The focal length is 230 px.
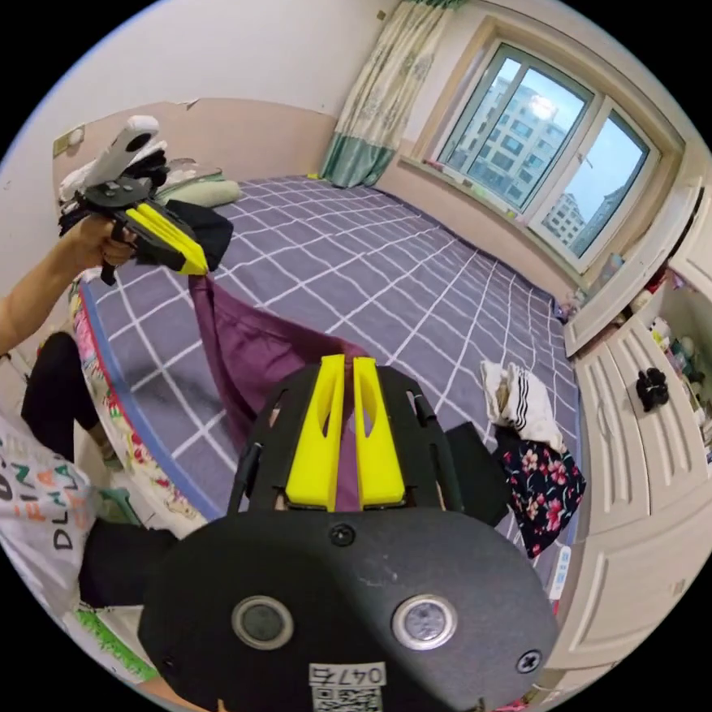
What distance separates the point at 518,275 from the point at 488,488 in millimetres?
1652

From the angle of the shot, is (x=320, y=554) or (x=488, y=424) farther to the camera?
(x=488, y=424)

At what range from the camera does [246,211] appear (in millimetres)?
903

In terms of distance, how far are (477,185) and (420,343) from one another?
1624 millimetres

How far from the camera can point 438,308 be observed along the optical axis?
893 mm

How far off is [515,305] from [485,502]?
49.22 inches

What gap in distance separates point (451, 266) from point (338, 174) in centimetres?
115.1

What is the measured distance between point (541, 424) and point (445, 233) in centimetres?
151.2

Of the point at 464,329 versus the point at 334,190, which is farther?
the point at 334,190

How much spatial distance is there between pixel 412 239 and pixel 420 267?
309mm

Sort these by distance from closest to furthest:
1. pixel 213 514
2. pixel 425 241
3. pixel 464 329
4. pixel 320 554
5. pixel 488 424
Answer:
pixel 320 554
pixel 213 514
pixel 488 424
pixel 464 329
pixel 425 241

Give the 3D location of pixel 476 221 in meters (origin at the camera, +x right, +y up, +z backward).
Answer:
(0.903, 1.016, -1.422)

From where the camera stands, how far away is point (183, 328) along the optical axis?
47.7 centimetres

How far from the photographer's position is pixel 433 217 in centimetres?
156.8

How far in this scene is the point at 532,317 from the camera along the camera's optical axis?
125.7 centimetres

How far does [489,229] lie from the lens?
1401 millimetres

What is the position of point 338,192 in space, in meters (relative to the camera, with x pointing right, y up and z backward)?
(-0.127, 1.186, -1.428)

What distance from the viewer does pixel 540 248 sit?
1248 millimetres

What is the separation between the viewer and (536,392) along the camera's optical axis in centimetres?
61.1

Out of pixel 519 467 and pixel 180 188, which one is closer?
pixel 519 467

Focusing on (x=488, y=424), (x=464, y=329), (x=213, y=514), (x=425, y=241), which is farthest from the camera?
(x=425, y=241)

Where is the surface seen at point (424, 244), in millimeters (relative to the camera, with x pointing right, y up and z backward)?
(412, 671, -1260)

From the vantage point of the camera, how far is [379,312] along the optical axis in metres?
0.752
